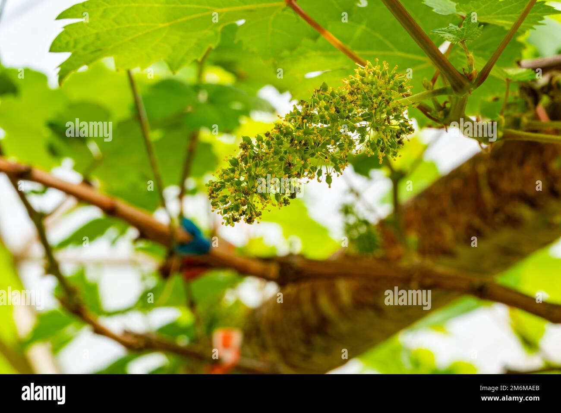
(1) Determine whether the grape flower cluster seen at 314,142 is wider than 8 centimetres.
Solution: no
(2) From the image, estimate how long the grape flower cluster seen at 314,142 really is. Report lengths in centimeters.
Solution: 11.1 centimetres
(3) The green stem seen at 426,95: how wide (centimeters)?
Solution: 0.4 centimetres
